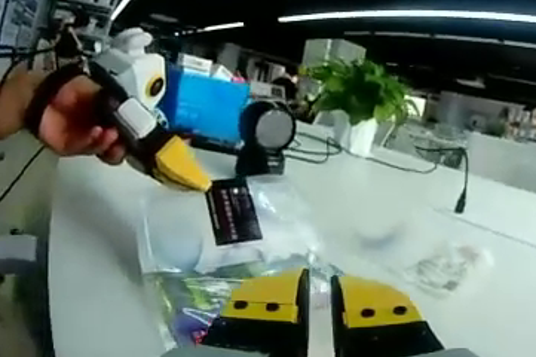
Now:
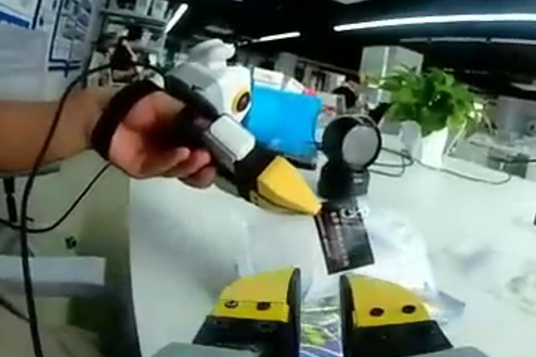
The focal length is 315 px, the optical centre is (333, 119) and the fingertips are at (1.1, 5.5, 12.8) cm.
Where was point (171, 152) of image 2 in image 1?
[88, 131]
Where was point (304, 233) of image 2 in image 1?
[196, 207]
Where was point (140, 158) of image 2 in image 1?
[64, 136]
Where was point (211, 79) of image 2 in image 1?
[127, 65]
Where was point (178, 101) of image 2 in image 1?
[97, 84]
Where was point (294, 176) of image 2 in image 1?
[188, 154]
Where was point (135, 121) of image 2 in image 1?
[61, 102]
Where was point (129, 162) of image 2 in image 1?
[56, 141]
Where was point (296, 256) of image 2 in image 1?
[188, 229]
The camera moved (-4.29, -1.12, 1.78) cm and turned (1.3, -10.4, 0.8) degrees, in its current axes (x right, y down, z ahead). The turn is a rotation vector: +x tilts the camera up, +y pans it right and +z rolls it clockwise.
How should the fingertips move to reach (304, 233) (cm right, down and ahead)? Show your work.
Match in image 1: (196, 207)
Lens distortion: too large to triangulate
Estimated depth ≈ 20.3 cm
Right of the camera ≈ -2.0 cm
Down from the camera ≈ 7.7 cm
Offset = (right, down, depth) - fingertips = (-2.0, 7.7, 20.3) - (1.1, 5.5, 12.8) = (-3.1, 2.2, 7.5) cm
If I closed now, would that point be between the fingertips? no
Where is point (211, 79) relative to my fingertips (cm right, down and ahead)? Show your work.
Match in image 1: (127, 65)
Lens distortion: too large to triangulate
Estimated depth ≈ 24.7 cm
Right of the camera ≈ -10.2 cm
Down from the camera ≈ -3.3 cm
Offset = (right, down, depth) - fingertips = (-10.2, -3.3, 24.7) - (1.1, 5.5, 12.8) = (-11.3, -8.8, 11.9) cm
If I closed now, would that point be between the fingertips? no
